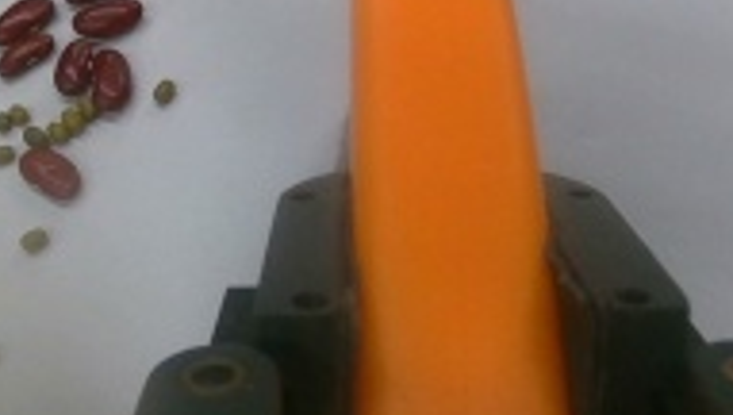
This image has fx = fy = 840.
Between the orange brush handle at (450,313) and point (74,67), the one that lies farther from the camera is point (74,67).
